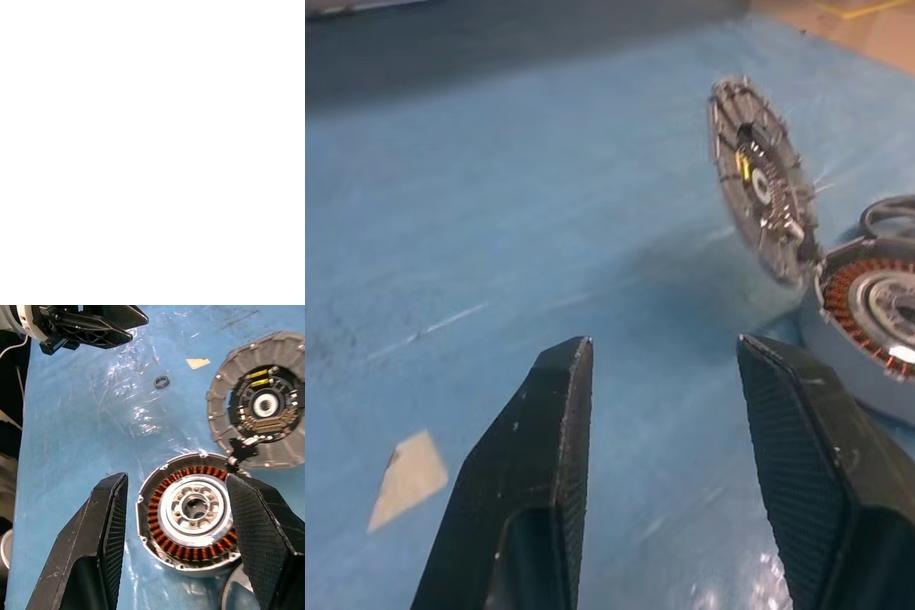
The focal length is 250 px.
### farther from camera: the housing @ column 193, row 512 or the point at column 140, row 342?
the point at column 140, row 342

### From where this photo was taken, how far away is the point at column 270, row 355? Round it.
17 centimetres

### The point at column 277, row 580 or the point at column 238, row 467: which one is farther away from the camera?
the point at column 238, row 467

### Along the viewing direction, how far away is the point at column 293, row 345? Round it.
17 centimetres

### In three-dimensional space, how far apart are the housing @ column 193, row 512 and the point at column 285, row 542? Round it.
14 centimetres

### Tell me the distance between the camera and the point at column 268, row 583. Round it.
7 centimetres

